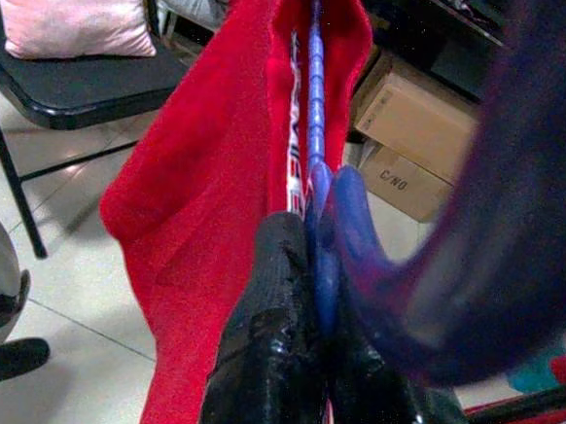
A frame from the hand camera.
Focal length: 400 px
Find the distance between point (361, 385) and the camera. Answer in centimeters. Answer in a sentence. From the viewpoint of this photo, point (361, 385) is 6.3 cm away.
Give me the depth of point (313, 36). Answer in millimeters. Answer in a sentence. Measured from the camera, point (313, 36) is 137 mm away.
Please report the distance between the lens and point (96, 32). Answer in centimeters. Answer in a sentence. Point (96, 32) lies at roughly 78.1 cm from the camera.
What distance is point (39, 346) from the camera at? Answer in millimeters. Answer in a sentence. From where the picture was taken, point (39, 346) is about 760 mm away.
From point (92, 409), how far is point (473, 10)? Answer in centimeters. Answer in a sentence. The direct distance between point (92, 409) and point (473, 10) works out to 130.8 cm.
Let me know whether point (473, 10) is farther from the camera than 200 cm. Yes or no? no
